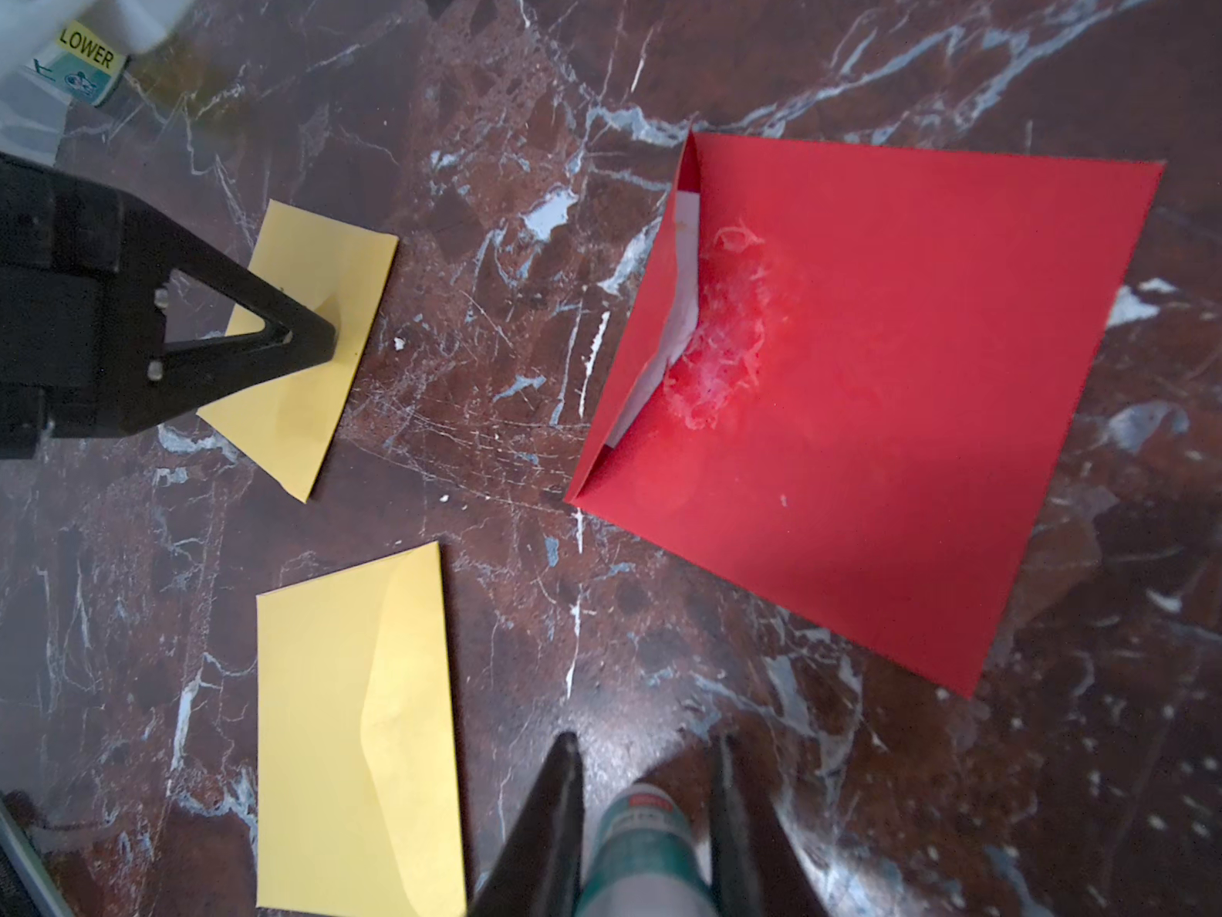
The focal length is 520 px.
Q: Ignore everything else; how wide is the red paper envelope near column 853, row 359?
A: ~10.8 centimeters.
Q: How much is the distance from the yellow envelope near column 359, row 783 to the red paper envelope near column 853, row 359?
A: ~20.6 centimeters.
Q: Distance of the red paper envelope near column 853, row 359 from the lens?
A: ~12.7 centimeters.
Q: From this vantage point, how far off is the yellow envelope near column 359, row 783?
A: ~18.2 centimeters.
